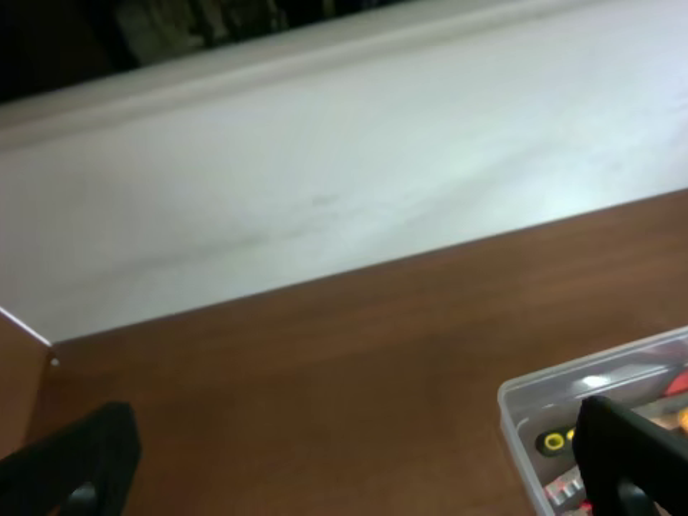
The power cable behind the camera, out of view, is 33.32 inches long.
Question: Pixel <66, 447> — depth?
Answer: 7.5 cm.

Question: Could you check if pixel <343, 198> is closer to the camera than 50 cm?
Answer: No.

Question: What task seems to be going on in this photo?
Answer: A gripper seems to be working near a bin of small items, perhaps to pick one up or put one in.

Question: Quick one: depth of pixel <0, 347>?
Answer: 70.9 cm.

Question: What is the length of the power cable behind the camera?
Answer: 33.32 inches

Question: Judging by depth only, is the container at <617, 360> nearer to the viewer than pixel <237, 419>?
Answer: Yes.

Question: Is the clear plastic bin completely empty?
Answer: No, there are several small items inside it.

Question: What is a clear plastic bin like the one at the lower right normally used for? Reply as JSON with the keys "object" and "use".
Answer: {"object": "clear plastic bin", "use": "storing and organizing small items"}

